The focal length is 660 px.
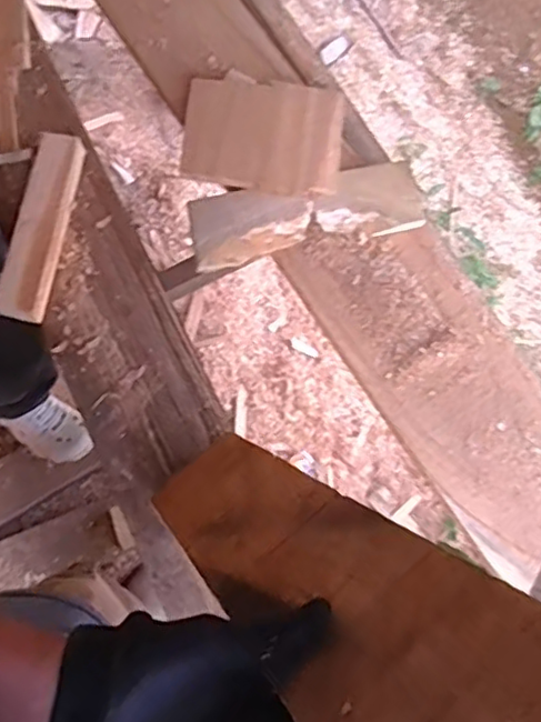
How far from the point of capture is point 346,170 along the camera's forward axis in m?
0.835

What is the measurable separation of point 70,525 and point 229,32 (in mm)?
957

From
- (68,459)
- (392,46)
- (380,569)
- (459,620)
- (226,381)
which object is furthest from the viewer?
(392,46)

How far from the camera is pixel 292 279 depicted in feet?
2.719

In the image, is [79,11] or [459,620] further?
[79,11]

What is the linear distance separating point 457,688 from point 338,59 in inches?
85.82

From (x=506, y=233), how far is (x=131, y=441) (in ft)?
5.992

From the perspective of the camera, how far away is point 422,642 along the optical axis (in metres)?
0.323

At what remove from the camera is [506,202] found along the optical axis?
2250mm

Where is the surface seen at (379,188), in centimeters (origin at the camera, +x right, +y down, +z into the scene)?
(13.8, -21.9, 84.0)

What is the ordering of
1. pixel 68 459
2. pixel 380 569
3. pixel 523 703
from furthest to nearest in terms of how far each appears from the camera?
1. pixel 68 459
2. pixel 380 569
3. pixel 523 703

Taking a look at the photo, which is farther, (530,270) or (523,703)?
(530,270)

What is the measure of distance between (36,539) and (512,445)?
956 mm

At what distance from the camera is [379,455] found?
1.738 metres

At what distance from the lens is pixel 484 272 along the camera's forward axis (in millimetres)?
2129

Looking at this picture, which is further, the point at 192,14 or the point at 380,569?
the point at 192,14

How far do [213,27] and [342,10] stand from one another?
1.517 m

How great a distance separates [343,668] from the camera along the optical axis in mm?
342

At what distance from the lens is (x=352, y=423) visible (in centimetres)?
168.0

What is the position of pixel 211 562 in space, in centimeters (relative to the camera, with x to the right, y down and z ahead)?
(-4.7, 15.9, 52.4)

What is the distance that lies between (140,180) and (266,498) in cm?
114.6

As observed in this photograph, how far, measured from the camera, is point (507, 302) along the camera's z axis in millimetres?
2168

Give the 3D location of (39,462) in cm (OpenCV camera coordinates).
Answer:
(-46.7, 20.5, 132.6)
